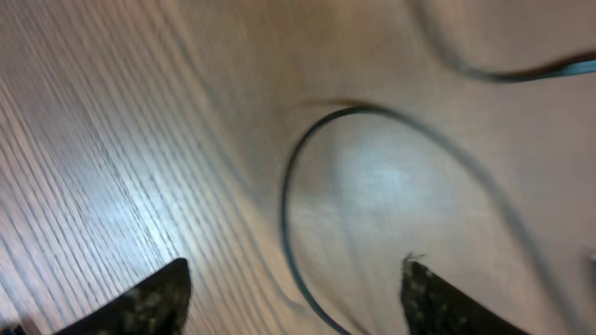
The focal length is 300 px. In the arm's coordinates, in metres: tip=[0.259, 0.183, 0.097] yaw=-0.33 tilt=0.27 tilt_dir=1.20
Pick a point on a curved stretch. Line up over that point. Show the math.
Curved stretch: at (467, 161)
Where the gripper would land: (295, 187)
Offset right in the picture ~ 0.113 m
Offset up in the picture ~ 0.019 m
Picture right, in the arm's axes = (cos(yaw), sin(yaw)) = (cos(-0.33), sin(-0.33)) = (0.946, -0.324)
Picture up, in the arm's axes = (-sin(yaw), cos(yaw)) = (0.324, 0.946)
Move = offset right * picture right + offset up * picture up = 0.113 * (0.946, -0.324) + 0.019 * (0.324, 0.946) = (0.113, -0.019) m
Goal = tip + move = (0.259, 0.183) + (0.113, -0.019) = (0.372, 0.164) m
Distance to move = sqrt(0.113**2 + (-0.019)**2) = 0.115 m
Lined up before the move (within 0.02 m)? 0.115 >= 0.02, so no
